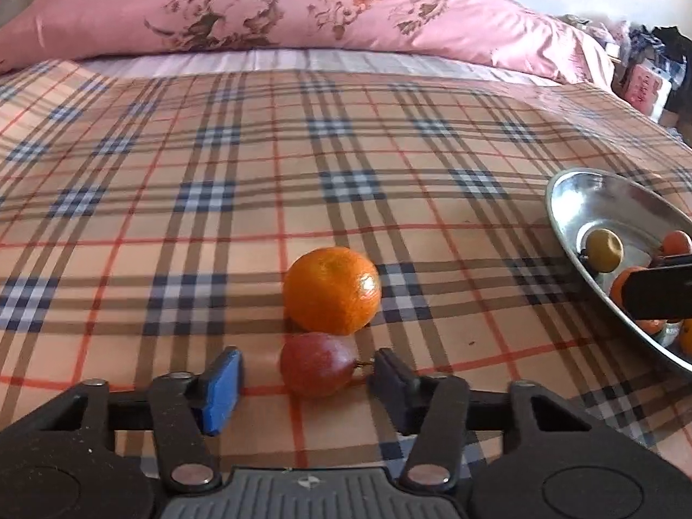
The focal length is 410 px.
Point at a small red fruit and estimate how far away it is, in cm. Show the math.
Position in the image: (316, 364)
Opposite edges: (279, 361), (353, 370)
Apparent size = √((353 − 279)² + (370 − 361)²) = 75 px
True size ≈ 2.8 cm
Depth = focal length × true size / apparent size = 410 × 2.8 / 75 = 15.3 cm
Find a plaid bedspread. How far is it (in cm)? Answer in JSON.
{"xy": [119, 199], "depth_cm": 25.8}
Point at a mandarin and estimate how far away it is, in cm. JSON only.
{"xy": [333, 291], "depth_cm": 16.5}
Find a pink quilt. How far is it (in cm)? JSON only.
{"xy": [308, 9], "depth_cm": 61.4}
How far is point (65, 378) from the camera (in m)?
0.151
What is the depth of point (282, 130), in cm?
34.2
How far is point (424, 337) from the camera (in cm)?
18.1
